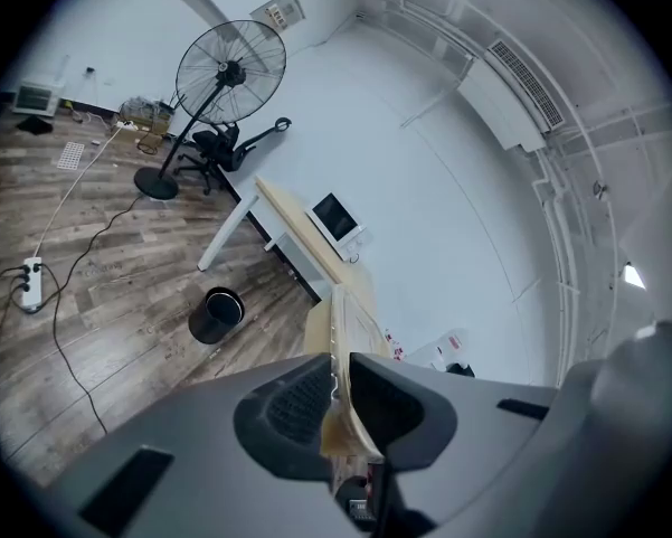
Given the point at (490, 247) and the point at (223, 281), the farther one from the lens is the point at (490, 247).
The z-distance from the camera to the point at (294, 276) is 2.3 m.
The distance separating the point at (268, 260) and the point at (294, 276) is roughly 0.4 m.
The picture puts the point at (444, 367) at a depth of 2.0 m.
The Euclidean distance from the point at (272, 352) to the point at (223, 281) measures 0.7 m.
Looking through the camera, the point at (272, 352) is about 1.2 m away.
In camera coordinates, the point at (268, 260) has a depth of 2.0 m.
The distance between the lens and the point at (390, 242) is 2.0 m.
